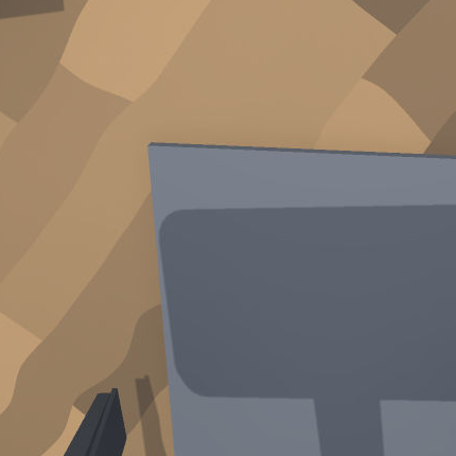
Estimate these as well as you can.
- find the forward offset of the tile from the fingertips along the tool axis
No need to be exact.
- 1 centimetre
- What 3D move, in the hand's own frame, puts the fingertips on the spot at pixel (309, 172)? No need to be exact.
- left 0 centimetres; up 5 centimetres; forward 1 centimetre
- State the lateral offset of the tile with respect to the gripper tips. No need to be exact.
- right 1 centimetre
